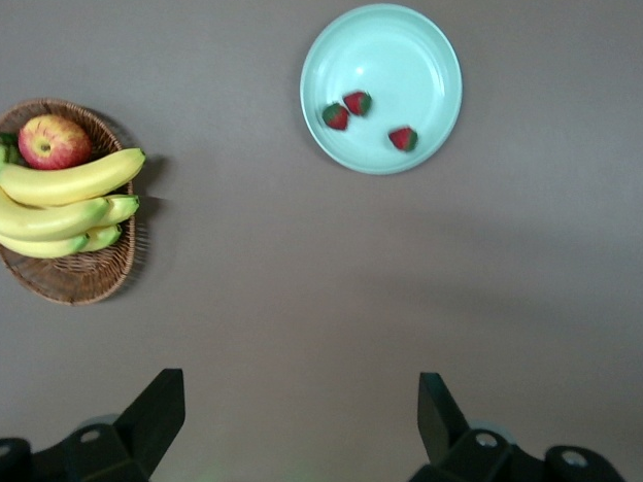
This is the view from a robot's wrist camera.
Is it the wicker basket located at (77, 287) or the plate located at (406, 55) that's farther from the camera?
Looks like the wicker basket.
